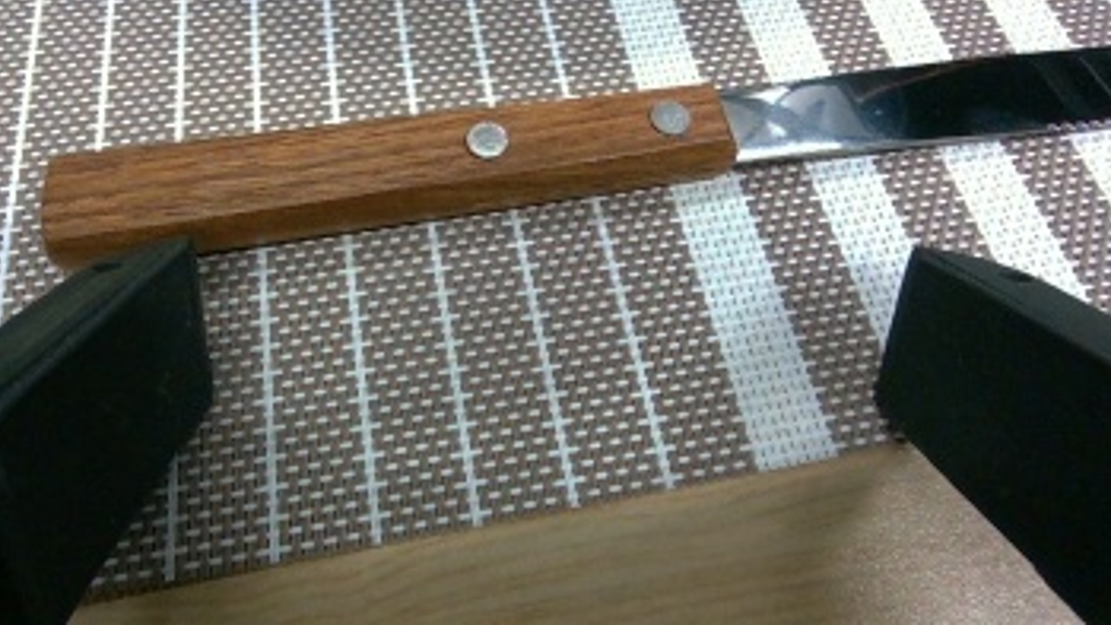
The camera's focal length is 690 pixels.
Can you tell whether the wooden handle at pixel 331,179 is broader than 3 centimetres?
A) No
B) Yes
A
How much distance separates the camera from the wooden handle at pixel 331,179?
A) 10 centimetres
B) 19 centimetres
A
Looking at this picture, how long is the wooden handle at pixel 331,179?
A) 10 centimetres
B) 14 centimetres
A
